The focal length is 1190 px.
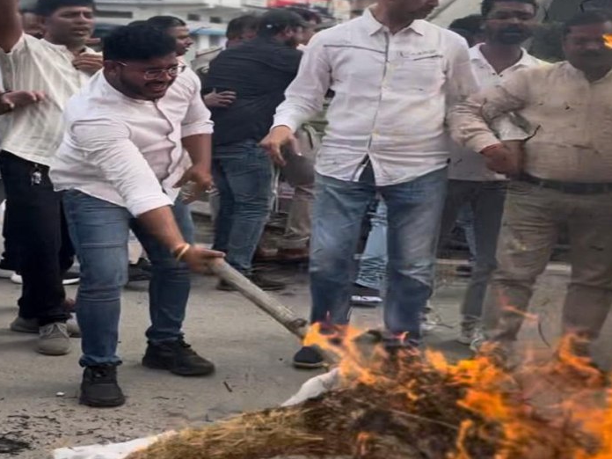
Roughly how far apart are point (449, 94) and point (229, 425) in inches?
83.6

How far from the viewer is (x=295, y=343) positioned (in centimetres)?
628

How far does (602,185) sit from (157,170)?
1907 mm

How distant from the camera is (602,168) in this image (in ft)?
15.1

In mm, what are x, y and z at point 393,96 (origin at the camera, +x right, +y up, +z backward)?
(381, 581, -5170)

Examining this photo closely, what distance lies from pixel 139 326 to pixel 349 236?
171 centimetres

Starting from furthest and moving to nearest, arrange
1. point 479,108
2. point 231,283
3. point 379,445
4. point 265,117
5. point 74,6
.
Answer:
point 265,117 → point 74,6 → point 479,108 → point 231,283 → point 379,445

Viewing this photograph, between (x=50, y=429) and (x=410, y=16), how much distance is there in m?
2.30

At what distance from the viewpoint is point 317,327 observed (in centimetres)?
381

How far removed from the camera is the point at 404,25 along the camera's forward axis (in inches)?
204

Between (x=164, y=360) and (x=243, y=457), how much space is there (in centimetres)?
196

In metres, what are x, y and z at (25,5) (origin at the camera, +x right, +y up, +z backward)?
(-2.27, 1.81, -9.58)

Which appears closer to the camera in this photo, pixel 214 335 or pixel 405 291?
pixel 405 291

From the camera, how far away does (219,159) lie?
7.51 m

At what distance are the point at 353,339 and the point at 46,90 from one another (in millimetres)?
2713

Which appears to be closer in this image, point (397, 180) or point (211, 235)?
point (397, 180)

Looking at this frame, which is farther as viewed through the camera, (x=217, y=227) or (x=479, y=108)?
(x=217, y=227)

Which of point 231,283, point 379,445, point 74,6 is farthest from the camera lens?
point 74,6

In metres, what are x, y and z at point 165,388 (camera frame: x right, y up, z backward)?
(-0.63, -0.71, -5.35)

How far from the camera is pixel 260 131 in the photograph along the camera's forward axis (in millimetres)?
7408

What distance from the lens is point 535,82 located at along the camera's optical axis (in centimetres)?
473

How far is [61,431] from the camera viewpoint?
15.5ft

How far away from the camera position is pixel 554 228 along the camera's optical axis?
4788 millimetres
